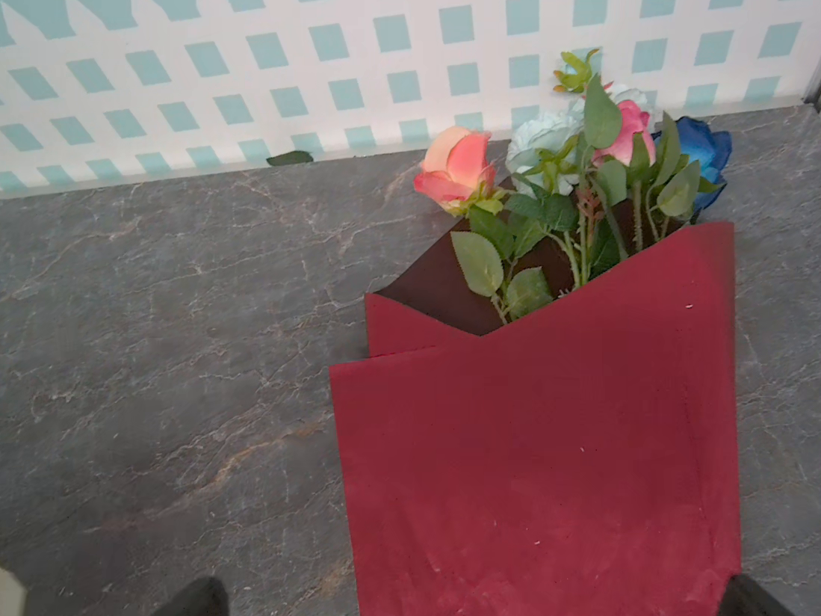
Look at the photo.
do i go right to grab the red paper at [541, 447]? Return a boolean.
true

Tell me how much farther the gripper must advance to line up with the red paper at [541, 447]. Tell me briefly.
Roughly 0.191 m ahead of the tips.

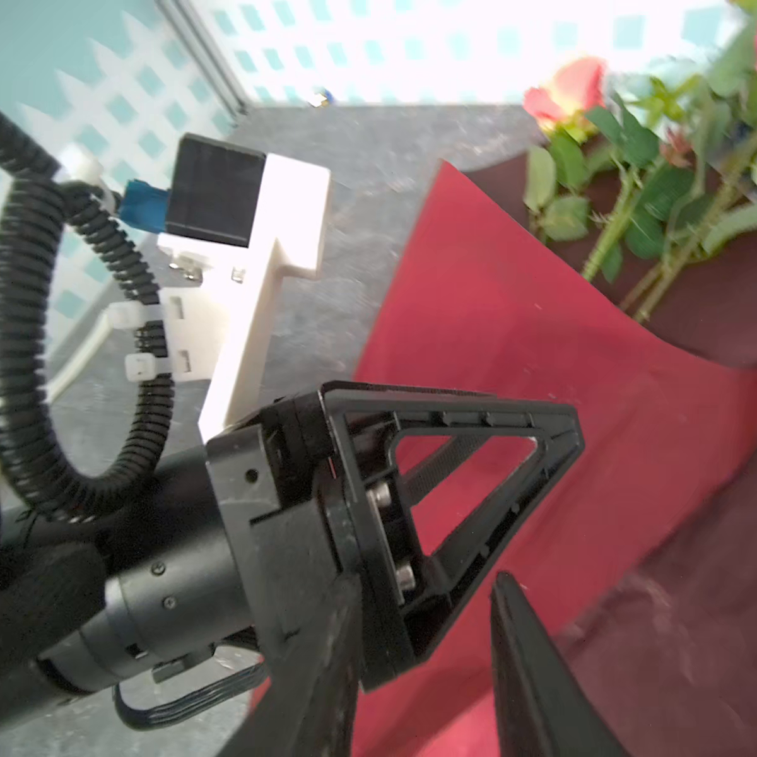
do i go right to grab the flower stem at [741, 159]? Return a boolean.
true

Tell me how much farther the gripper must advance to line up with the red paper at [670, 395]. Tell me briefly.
Roughly 0.175 m ahead of the tips.

